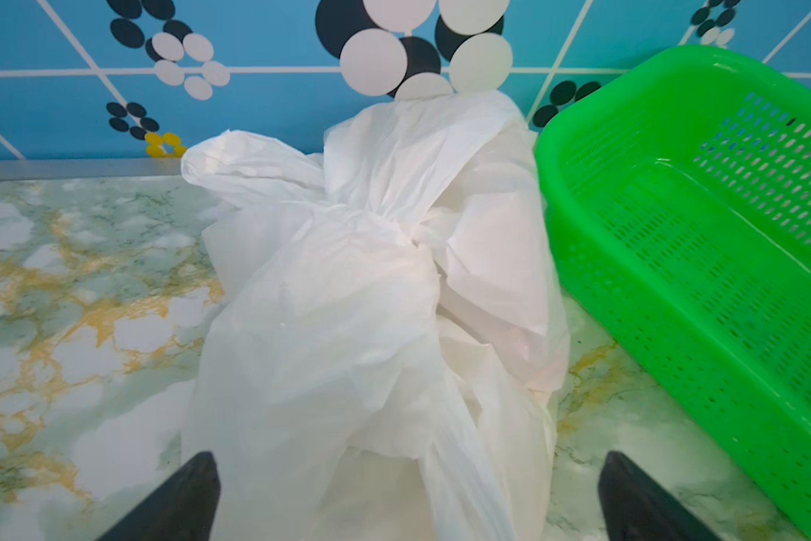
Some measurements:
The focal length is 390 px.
Point to a knot. It may not be in the frame, in which case answer "None".
392,225
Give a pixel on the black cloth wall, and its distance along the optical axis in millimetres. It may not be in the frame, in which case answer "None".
None
